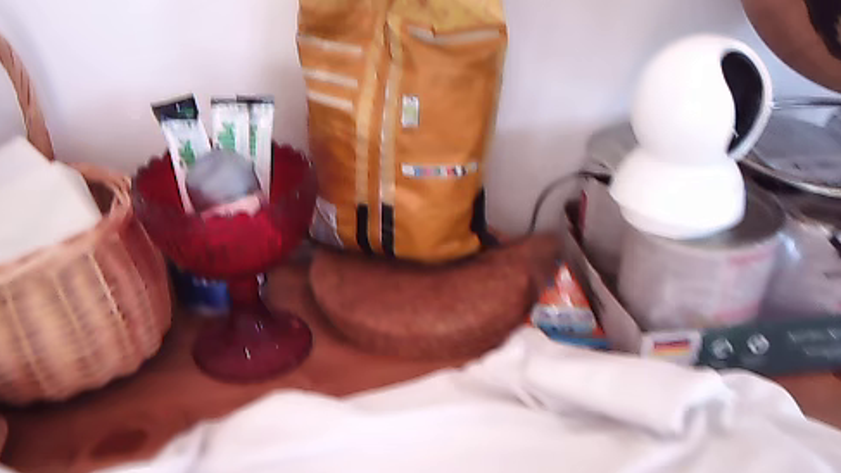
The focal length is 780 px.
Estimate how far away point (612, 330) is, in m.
0.586
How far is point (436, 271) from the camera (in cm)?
64.1
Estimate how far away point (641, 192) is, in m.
0.515
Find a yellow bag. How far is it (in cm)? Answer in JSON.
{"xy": [401, 44], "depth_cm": 53.7}
